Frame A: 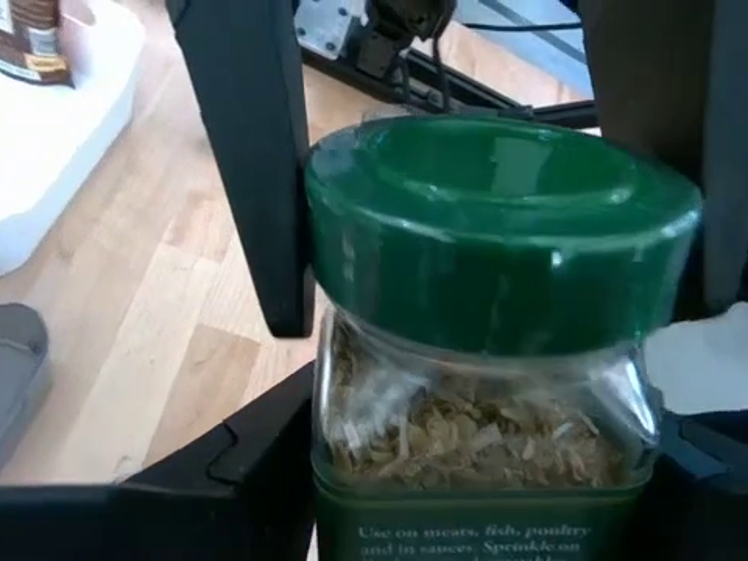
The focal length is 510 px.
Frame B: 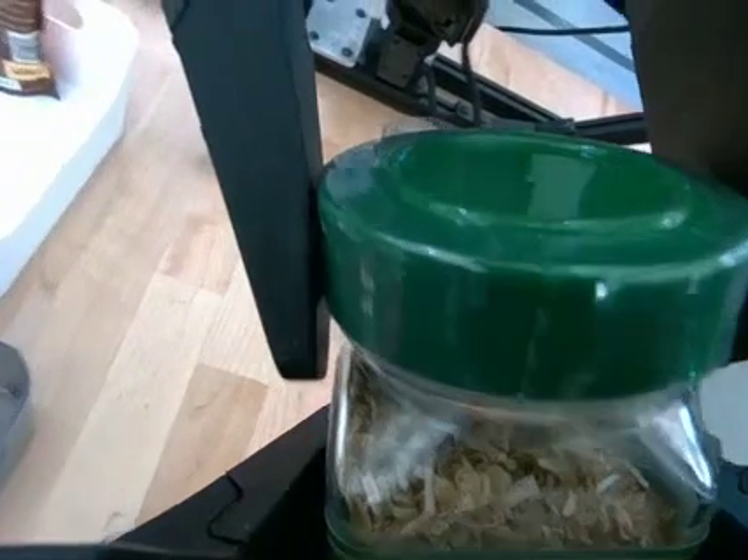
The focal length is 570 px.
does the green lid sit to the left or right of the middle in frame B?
right
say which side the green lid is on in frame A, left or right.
right
